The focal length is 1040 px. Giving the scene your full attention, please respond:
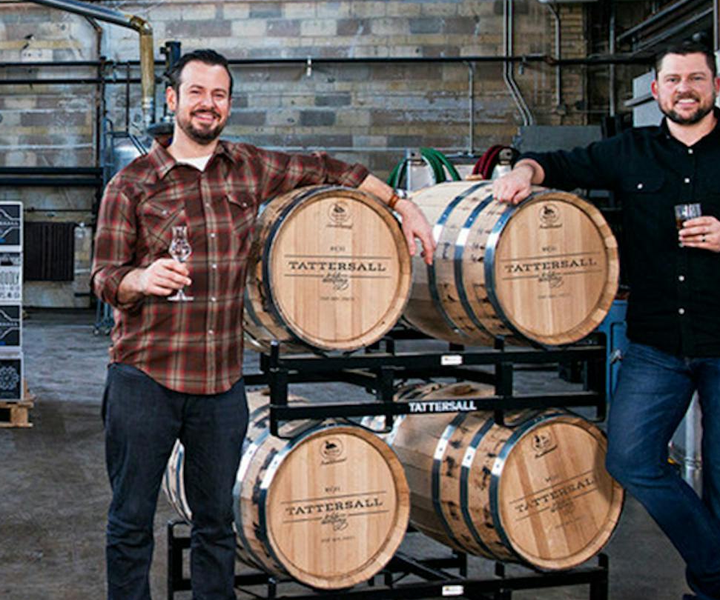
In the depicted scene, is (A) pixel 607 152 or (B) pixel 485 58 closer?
(A) pixel 607 152

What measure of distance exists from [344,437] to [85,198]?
1228 centimetres

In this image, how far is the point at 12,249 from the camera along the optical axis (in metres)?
7.00

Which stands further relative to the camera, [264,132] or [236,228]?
[264,132]

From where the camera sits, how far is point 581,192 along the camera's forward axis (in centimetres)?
1024

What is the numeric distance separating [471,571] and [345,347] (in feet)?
5.06

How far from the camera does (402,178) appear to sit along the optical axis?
36.9 feet

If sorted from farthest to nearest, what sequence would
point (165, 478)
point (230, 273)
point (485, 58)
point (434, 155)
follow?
point (485, 58), point (434, 155), point (165, 478), point (230, 273)

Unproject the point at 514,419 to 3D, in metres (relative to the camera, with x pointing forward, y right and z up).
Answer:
(3.54, 0.53, -0.41)

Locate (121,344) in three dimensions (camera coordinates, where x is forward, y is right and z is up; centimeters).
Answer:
(301, -69, -13)

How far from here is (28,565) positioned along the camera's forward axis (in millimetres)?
4283

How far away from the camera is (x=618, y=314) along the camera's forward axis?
24.0 feet

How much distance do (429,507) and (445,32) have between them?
11379 millimetres

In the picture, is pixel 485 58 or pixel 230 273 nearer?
pixel 230 273

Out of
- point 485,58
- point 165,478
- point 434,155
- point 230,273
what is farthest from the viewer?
point 485,58

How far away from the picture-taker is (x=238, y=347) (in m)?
3.14

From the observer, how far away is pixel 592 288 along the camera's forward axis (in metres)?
3.54

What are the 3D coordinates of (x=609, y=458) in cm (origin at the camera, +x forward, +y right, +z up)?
(336, 80, -51)

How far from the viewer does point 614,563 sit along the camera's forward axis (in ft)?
14.7

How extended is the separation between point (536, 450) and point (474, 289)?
22.5 inches

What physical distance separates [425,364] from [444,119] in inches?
432

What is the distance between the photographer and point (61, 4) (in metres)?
11.6

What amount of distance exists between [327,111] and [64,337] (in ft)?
15.8
